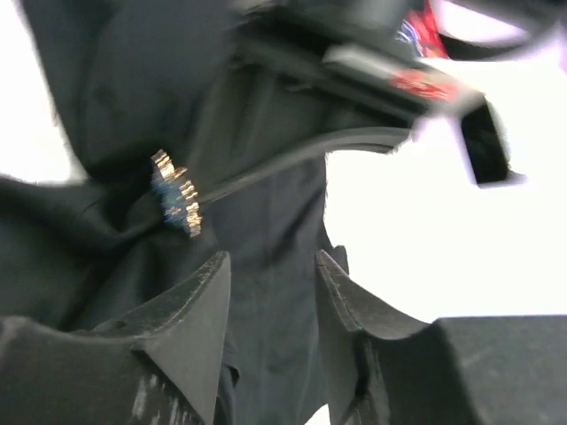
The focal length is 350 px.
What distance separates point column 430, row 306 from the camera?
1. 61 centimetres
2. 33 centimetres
1
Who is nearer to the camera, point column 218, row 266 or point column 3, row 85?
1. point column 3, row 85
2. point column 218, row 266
2
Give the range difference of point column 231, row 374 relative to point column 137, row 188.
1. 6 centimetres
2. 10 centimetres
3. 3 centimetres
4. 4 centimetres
4
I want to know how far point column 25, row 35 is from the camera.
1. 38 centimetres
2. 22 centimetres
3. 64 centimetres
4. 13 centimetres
2
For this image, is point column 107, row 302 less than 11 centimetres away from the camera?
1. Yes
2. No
2
